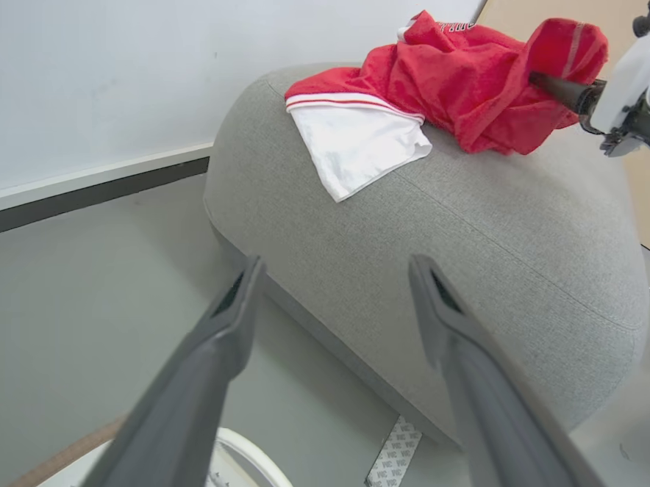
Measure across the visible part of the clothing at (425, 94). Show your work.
Actual span ≈ 30.8 cm
Endpoints: (298, 127), (607, 49)
Apparent span = sqrt((607 - 298)^2 + (127 - 49)^2) = 319 px
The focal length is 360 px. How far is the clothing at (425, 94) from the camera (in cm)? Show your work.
Distance from the camera = focal length * actual span / apparent span = 360 * 30.8 / 319 = 34.8 cm
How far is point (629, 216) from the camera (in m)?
0.437
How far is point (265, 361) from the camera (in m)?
0.529
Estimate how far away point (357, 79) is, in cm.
42.0
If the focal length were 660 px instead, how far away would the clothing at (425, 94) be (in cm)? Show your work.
Distance from the camera = focal length * actual span / apparent span = 660 * 30.8 / 319 = 63.7 cm
